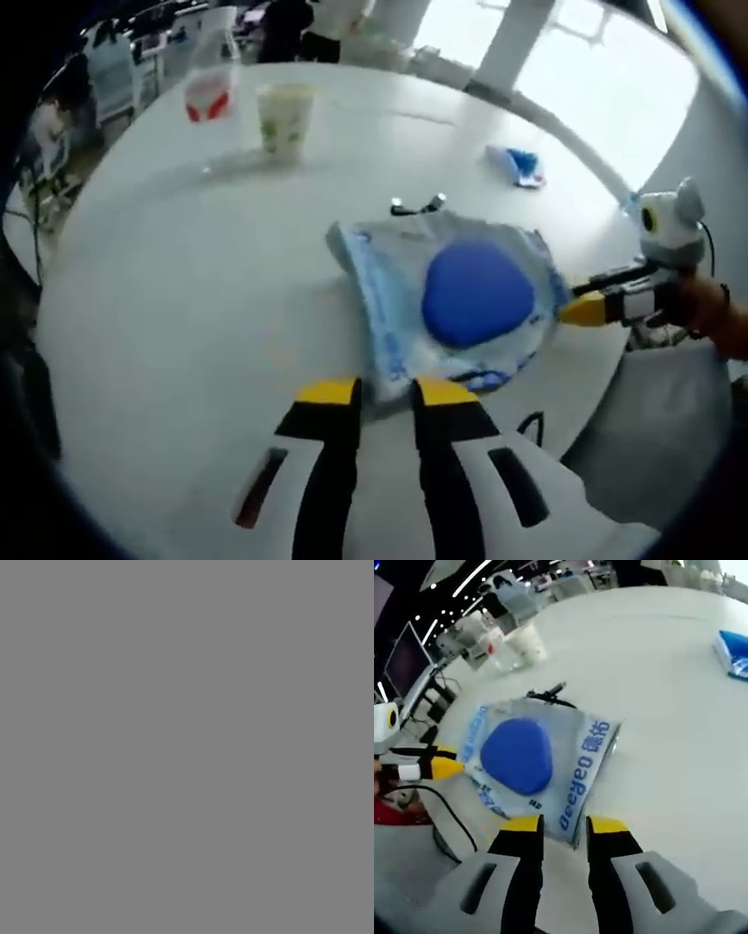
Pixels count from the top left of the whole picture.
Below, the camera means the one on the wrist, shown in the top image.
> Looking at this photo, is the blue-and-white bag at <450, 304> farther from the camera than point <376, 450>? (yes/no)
yes
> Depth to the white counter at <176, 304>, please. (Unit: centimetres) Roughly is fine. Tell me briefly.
12 cm or so.
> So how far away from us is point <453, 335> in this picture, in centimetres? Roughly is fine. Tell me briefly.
Looks like 15 cm.
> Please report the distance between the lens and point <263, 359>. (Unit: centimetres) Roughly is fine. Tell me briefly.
Around 13 cm.
